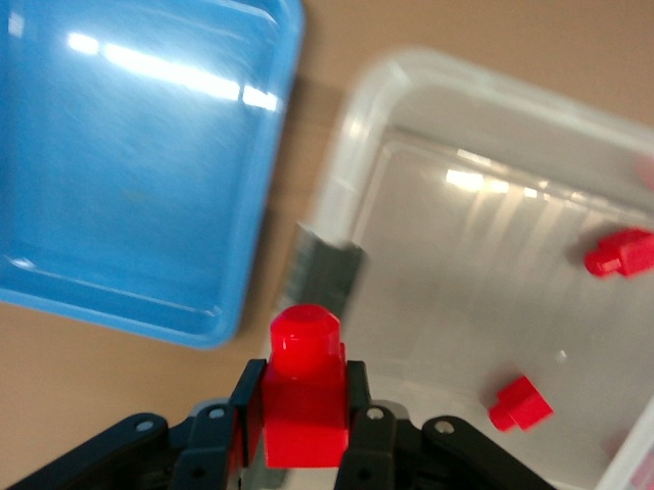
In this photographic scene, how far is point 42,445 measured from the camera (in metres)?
0.441

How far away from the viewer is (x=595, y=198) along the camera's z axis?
35.1 cm

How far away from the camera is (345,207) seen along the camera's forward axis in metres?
0.210

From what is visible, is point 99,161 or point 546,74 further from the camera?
point 99,161

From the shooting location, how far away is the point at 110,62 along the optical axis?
333 mm

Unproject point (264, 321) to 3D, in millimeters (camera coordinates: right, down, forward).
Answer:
(-66, 72, 397)

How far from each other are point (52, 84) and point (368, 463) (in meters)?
0.400

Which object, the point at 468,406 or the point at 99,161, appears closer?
the point at 99,161

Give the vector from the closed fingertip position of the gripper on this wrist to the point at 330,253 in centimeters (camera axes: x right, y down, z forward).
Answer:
(1.1, -6.0, 3.4)

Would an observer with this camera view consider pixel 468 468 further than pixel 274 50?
No

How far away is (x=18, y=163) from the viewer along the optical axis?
1.169 feet

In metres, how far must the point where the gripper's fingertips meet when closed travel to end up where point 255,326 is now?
0.243

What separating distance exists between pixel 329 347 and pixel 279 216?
241 mm

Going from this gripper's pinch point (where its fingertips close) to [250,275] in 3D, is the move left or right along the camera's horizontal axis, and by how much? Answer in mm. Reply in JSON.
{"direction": "left", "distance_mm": 66}

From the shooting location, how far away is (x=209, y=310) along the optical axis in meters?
0.390

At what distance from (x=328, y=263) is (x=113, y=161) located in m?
0.263

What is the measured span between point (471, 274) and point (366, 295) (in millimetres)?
103

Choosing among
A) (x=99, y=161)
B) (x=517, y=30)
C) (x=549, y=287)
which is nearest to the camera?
(x=517, y=30)

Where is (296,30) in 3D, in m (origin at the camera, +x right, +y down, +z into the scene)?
(-0.025, -0.167, 0.299)

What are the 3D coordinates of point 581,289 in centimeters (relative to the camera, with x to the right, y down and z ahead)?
(24.4, 3.9, 38.0)

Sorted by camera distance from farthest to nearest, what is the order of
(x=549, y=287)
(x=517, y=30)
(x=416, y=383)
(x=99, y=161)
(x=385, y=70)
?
1. (x=416, y=383)
2. (x=549, y=287)
3. (x=99, y=161)
4. (x=517, y=30)
5. (x=385, y=70)

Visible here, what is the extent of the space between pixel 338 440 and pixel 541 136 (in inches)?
7.89

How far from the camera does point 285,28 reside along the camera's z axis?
0.982ft

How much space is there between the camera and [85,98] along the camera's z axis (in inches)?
13.43

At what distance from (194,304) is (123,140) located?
16.5cm

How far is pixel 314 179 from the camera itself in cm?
35.9

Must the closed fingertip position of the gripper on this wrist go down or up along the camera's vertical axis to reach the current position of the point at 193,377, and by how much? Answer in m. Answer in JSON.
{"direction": "down", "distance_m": 0.073}
